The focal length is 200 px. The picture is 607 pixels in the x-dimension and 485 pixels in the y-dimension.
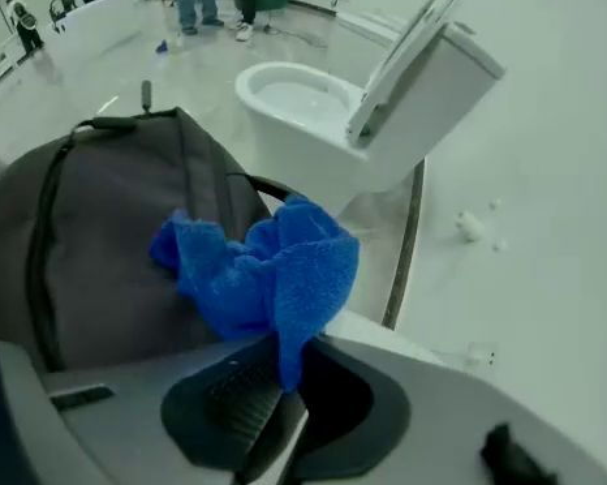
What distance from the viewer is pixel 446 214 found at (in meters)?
0.679

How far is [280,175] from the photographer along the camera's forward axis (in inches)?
28.62

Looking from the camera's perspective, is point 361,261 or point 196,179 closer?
point 196,179

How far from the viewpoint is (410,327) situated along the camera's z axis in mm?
591

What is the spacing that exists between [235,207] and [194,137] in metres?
0.079

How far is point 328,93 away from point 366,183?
0.403m

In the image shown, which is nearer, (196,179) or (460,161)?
(196,179)

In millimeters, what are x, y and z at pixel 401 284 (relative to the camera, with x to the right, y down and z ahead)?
(408, 176, 766)

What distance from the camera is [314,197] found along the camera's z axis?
76.7 centimetres

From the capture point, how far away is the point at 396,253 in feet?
2.885

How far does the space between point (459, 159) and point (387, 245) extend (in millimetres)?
511

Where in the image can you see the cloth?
(267,267)

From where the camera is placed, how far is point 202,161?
15.8cm

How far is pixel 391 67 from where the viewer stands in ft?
0.857

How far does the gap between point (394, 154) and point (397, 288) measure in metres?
0.562

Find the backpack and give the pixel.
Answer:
[93, 244]

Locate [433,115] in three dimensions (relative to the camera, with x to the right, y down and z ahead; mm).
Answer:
(253, -241, 302)

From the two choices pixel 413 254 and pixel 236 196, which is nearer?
pixel 236 196

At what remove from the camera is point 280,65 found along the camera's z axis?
21.99 inches
